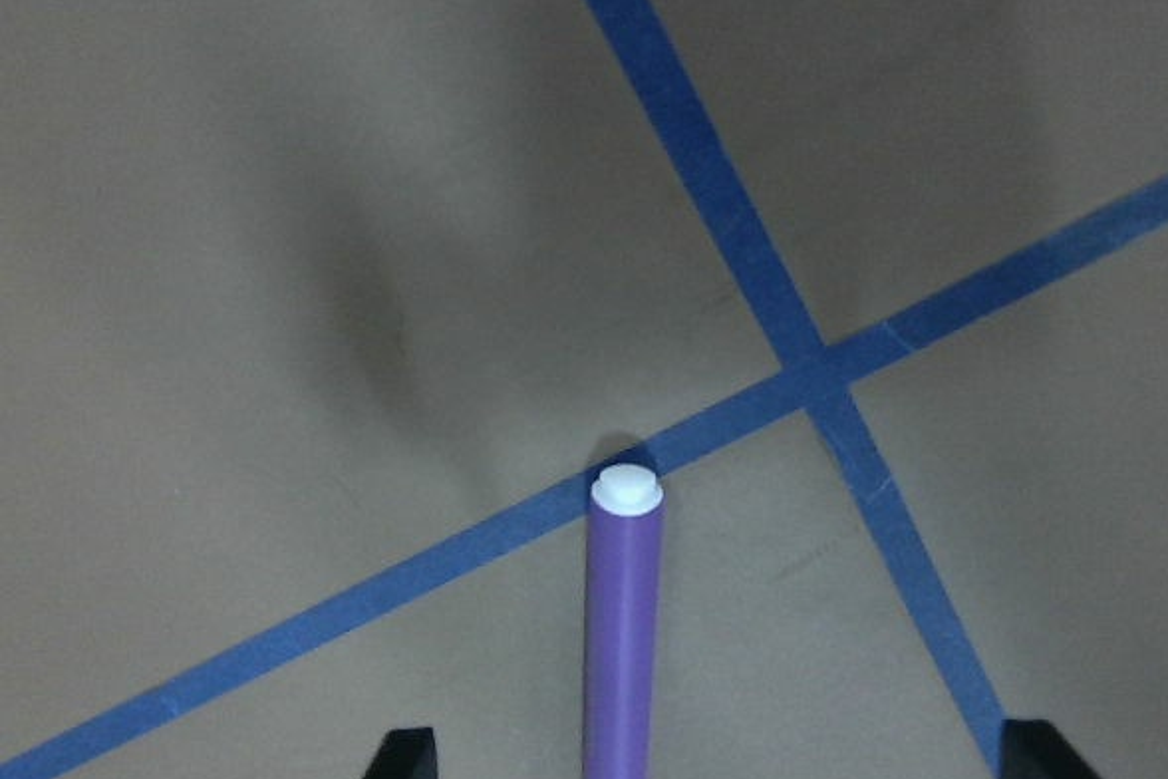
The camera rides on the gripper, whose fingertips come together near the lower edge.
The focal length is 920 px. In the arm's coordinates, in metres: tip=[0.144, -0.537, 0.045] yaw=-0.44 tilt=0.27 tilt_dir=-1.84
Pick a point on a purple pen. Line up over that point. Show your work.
Purple pen: pixel (624, 513)
Where the gripper would land: (683, 570)
Error right in the picture ≈ -0.013 m
Error up in the picture ≈ 0.024 m
Picture right, in the arm's axes = (cos(yaw), sin(yaw)) = (cos(-0.44), sin(-0.44)) = (0.905, -0.426)
Picture up, in the arm's axes = (-sin(yaw), cos(yaw)) = (0.426, 0.905)
Move = error right * picture right + error up * picture up = -0.013 * (0.905, -0.426) + 0.024 * (0.426, 0.905) = (-0.002, 0.027) m
Goal = tip + move = (0.144, -0.537) + (-0.002, 0.027) = (0.142, -0.510) m
Distance to move = sqrt((-0.002)^2 + 0.027^2) = 0.027 m
Already lined up (within 0.02 m)? 0.027 >= 0.02, so no
